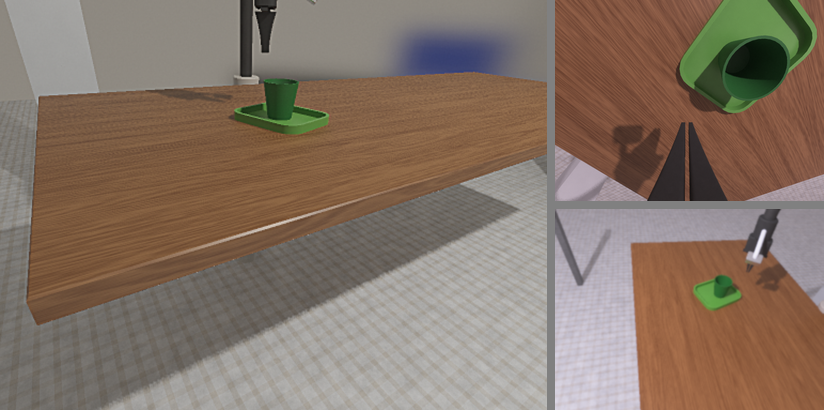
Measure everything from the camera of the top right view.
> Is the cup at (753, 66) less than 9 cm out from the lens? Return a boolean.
false
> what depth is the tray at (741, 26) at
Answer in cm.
Depth: 19.8 cm.
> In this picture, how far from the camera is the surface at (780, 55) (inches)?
Depth: 6.0 in.
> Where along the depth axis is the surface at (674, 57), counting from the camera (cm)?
Depth: 22.0 cm.
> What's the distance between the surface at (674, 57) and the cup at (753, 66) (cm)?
They're about 12.5 cm apart.
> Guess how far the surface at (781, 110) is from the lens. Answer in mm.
Somewhere near 277 mm.
